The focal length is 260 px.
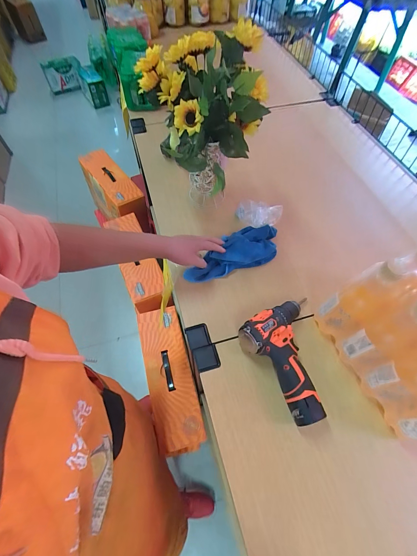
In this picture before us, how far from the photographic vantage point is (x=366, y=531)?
39.7 cm

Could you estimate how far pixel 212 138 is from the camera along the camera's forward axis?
0.55m

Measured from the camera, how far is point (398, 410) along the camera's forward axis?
432 mm

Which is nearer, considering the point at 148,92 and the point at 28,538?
the point at 28,538

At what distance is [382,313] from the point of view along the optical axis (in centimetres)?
40.9

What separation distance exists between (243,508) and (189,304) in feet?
1.20

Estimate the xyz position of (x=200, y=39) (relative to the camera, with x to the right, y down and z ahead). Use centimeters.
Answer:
(-1.5, -44.3, 49.0)

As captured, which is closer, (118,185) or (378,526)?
(378,526)

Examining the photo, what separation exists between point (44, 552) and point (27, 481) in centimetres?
5.0

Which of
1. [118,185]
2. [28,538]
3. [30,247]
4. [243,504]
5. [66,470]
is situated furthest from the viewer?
[118,185]

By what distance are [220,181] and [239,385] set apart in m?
0.43

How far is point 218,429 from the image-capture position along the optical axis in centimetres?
46.1

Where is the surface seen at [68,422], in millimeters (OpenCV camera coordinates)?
(-130, 134, 245)

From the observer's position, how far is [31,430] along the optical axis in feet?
0.73

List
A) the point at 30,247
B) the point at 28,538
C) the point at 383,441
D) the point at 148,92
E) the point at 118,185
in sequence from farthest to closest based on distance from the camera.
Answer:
the point at 118,185
the point at 148,92
the point at 383,441
the point at 30,247
the point at 28,538

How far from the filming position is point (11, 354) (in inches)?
8.80

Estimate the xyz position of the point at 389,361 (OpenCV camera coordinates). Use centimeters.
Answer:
(29.0, 13.5, 42.3)

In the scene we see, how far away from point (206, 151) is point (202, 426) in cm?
69.3

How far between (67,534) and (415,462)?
533mm

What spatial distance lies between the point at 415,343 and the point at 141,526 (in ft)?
1.58

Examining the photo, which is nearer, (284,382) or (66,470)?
(66,470)

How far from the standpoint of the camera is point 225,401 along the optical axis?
1.591ft

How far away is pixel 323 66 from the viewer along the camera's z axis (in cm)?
112.7
